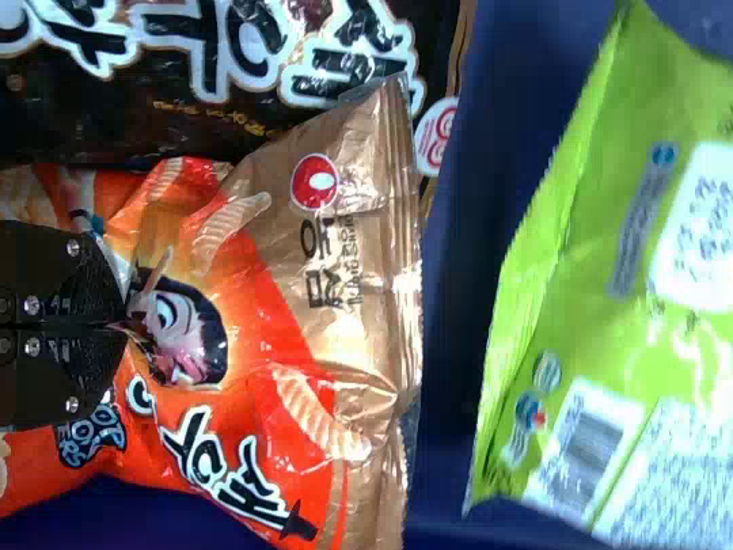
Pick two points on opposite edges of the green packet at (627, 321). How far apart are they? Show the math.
Real span ≈ 15.1 cm
Edge pixels: (598, 536), (668, 29)
Apparent span = √((668 − 598)² + (536 − 29)²) = 512 px
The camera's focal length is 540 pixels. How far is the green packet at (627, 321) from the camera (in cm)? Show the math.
Depth = focal length × real span / apparent span = 540 × 15.1 / 512 = 15.9 cm
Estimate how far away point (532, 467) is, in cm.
18.2
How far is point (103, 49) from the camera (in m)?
0.16
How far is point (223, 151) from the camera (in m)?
0.19
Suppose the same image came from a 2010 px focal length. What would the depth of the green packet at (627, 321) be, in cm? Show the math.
Depth = focal length × real span / apparent span = 2010 × 15.1 / 512 = 59.3 cm
